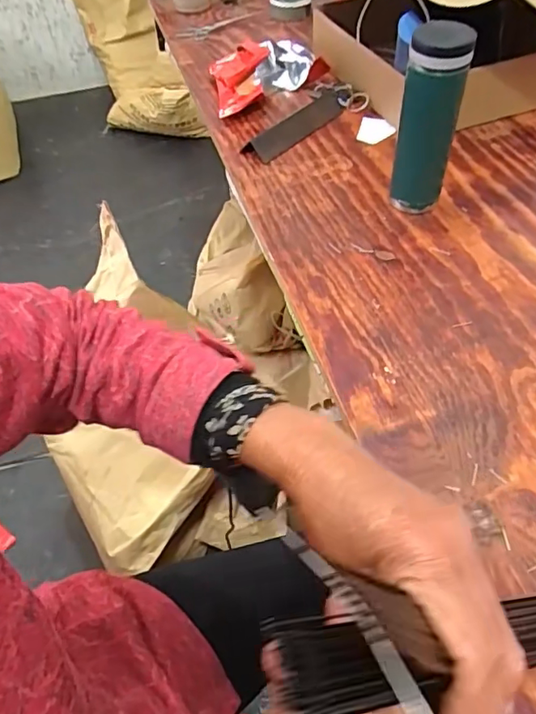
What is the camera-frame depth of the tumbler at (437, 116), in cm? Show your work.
Edge pixels: (448, 21), (406, 211)
Physical size across the line of sight ≈ 21.0 cm
Apparent size = sqrt((448 - 406)^2 + (211 - 21)^2) = 195 px
Focal length ≈ 530 px
Depth = focal length * physical size / apparent size = 530 * 21.0 / 195 = 57.1 cm
